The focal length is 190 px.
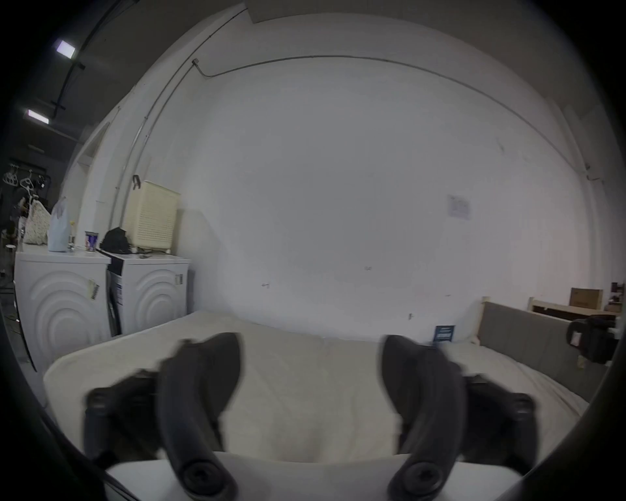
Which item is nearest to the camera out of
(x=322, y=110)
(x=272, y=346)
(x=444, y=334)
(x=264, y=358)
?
(x=264, y=358)

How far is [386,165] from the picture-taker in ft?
3.750

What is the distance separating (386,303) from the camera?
3.577 ft

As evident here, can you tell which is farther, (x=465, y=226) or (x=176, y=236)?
(x=176, y=236)

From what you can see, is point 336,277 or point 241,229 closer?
point 336,277

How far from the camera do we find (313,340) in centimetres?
97.8

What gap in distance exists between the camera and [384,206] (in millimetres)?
1132

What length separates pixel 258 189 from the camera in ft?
4.104

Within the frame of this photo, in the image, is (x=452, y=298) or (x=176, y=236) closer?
(x=452, y=298)

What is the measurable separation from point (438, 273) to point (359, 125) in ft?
3.999

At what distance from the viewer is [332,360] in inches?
30.28

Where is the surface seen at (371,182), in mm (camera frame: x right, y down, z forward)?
(385, -462, 1151)

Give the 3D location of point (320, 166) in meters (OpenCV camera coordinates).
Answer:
(0.045, -0.586, 1.202)

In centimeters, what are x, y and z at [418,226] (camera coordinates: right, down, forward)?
(69.0, -16.3, 109.7)

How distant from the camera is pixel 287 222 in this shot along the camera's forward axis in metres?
1.207

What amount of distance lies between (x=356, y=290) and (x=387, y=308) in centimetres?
23.3

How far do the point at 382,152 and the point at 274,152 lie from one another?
79.7cm

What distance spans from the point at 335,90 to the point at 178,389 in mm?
1903

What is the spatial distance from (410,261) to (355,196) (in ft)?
1.814

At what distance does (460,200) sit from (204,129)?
2359 millimetres

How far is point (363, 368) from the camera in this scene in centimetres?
70.8

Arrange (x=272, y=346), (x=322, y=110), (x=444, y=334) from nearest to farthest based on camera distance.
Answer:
(x=272, y=346) → (x=444, y=334) → (x=322, y=110)

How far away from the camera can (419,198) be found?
110.5 cm
